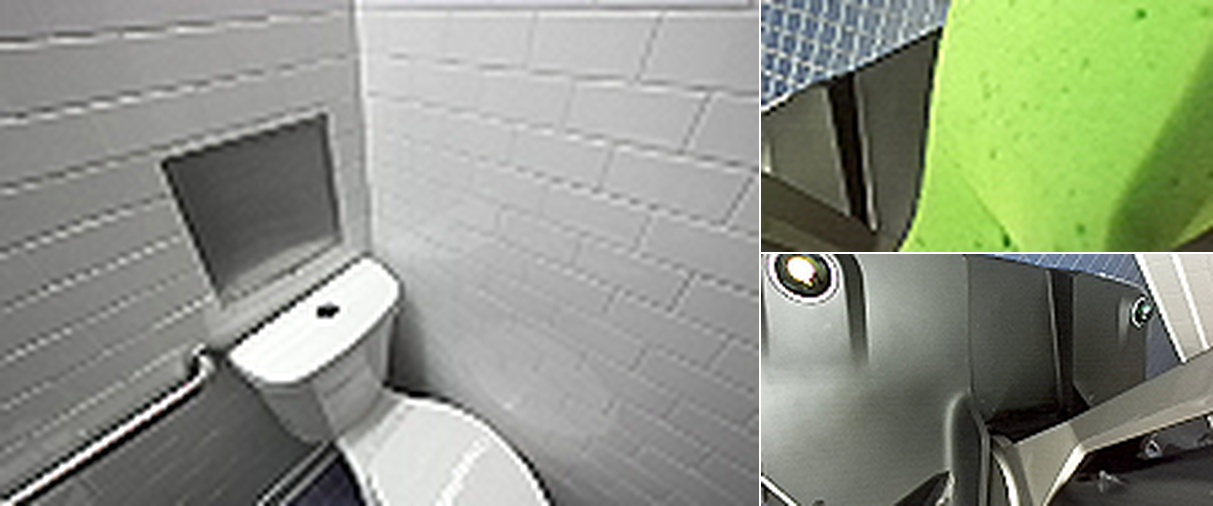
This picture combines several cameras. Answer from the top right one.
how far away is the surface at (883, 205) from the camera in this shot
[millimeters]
487 millimeters
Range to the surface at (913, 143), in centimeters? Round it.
48 centimeters
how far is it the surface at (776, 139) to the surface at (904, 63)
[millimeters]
206 millimeters
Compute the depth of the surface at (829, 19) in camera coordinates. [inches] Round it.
32 inches
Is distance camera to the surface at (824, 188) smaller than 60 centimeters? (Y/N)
Y
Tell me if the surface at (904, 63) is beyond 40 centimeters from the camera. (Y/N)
Y
